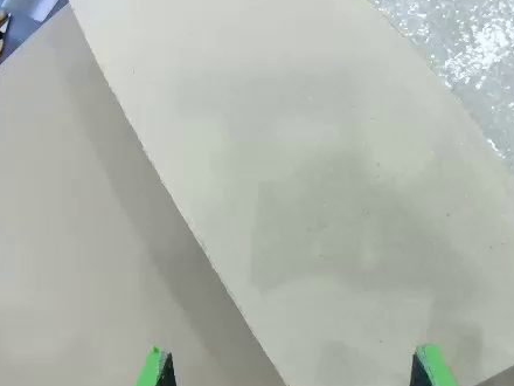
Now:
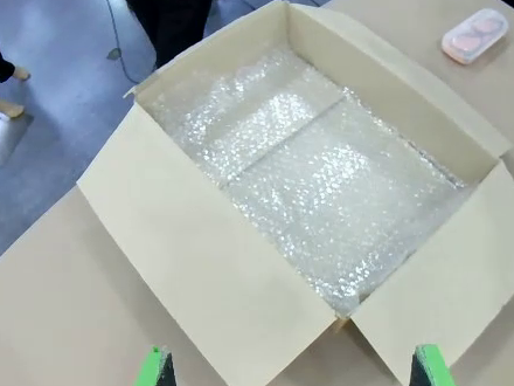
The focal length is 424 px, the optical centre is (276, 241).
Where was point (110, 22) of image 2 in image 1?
out of view
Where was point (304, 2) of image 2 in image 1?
out of view
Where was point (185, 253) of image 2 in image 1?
[238, 104]
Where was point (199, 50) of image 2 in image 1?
out of view
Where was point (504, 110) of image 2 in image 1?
out of view
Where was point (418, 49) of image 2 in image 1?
out of view
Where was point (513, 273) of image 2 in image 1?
out of view
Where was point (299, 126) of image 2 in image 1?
out of view
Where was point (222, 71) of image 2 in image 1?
out of view
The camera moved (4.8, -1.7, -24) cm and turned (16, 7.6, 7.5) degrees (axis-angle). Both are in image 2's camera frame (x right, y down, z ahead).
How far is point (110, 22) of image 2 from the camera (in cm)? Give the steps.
In image 1: out of view, so can't triangulate
Depth by eye ≈ 194.1 cm
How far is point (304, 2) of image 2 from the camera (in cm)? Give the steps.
In image 1: out of view, so can't triangulate
Depth by eye ≈ 192.9 cm
